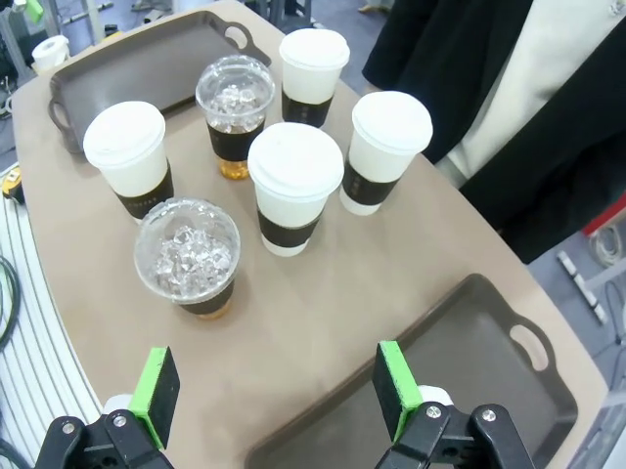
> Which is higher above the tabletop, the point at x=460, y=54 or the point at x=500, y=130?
point at x=460, y=54
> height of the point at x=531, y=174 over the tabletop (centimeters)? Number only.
9.9
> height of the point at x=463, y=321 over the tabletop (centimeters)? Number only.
0.0
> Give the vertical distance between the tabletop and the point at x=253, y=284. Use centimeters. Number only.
0.0
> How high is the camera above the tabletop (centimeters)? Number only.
41.3
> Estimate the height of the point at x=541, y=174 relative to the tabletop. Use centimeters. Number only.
10.9
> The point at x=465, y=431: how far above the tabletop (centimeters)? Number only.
32.3
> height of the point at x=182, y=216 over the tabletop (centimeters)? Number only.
15.6
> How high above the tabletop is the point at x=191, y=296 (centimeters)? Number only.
15.3
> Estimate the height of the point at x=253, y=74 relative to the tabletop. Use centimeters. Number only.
17.1
